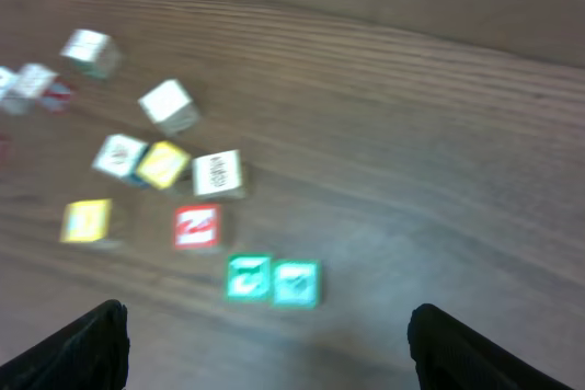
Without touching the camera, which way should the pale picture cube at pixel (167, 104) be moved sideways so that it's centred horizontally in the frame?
right

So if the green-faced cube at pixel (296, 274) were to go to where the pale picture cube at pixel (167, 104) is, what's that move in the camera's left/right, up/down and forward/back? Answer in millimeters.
101 mm left, 123 mm up, 59 mm forward

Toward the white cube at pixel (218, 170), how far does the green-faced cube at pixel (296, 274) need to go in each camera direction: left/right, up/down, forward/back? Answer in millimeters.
55 mm left, 68 mm up, 33 mm forward

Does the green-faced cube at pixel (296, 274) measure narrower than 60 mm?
yes

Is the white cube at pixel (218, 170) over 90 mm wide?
no

